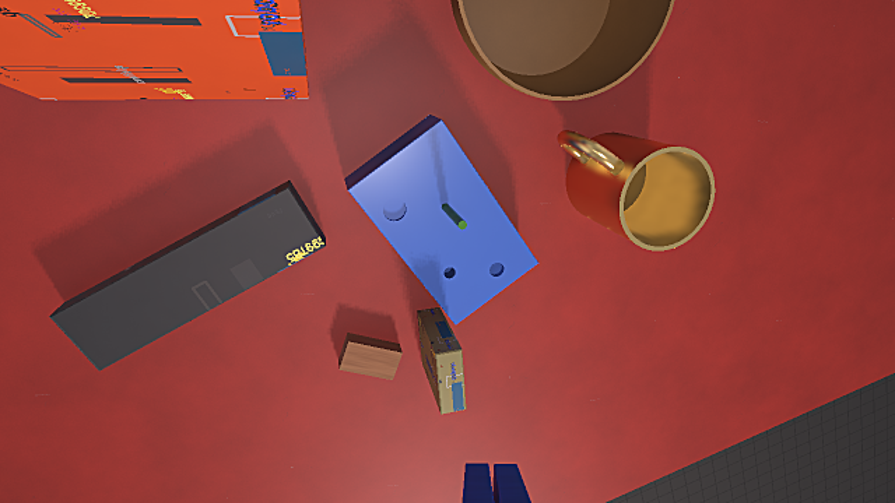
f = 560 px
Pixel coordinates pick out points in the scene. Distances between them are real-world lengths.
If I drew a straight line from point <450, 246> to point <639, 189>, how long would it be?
17cm.
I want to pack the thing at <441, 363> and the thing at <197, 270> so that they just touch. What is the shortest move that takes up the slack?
9cm.
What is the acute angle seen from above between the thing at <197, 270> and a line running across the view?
27°.
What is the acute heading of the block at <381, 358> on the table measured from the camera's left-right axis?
20°.
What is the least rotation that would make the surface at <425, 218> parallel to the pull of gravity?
90°.
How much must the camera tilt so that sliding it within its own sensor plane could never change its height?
23°.
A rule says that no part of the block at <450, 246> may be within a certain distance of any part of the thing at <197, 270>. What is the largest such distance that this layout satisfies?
3cm.
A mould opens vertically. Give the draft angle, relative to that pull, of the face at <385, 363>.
90°.
